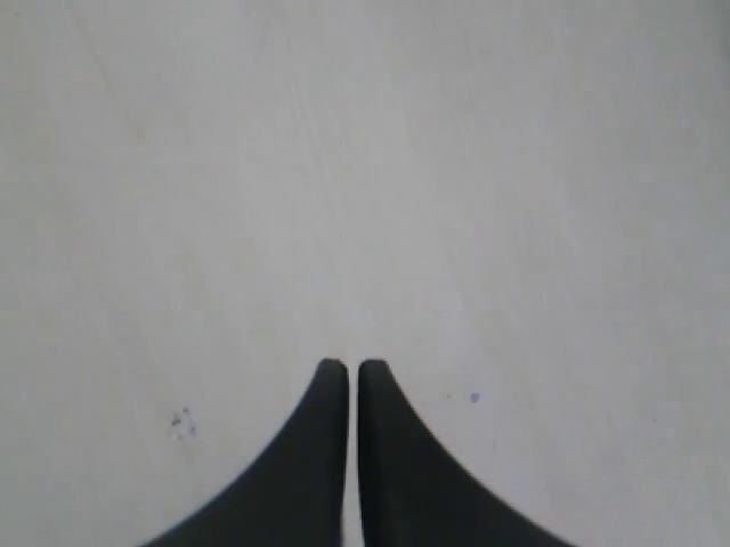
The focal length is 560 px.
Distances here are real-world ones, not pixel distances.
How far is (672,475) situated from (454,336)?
137mm

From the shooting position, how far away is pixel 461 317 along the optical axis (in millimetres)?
254

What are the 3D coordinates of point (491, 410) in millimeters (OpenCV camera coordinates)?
(57, 72, 254)

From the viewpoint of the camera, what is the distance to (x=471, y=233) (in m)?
0.259

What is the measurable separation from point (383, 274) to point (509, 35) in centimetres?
13.4

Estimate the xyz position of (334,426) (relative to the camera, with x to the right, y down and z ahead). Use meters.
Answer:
(-0.004, 0.027, 0.088)

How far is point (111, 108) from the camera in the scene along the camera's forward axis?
21.3 centimetres

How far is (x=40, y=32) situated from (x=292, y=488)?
0.675 feet

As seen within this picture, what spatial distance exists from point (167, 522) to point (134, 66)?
0.564 ft

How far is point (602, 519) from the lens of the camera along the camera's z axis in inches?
10.48

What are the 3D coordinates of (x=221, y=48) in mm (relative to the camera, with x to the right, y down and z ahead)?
(-57, -82, 228)

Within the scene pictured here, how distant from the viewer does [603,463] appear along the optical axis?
0.270 meters

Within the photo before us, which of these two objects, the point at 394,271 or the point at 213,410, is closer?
the point at 213,410

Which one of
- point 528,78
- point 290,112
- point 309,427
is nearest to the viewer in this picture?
point 309,427

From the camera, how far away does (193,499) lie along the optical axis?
213 millimetres

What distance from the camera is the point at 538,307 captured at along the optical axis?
26.7 centimetres

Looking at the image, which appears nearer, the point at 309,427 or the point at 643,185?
the point at 309,427

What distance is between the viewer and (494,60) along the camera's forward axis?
27.1 centimetres

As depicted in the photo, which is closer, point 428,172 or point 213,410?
point 213,410

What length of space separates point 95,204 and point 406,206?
0.125 meters

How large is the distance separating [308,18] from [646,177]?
0.189 m

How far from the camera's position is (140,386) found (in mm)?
211

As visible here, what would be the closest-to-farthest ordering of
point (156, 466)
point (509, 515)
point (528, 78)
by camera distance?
point (509, 515) < point (156, 466) < point (528, 78)
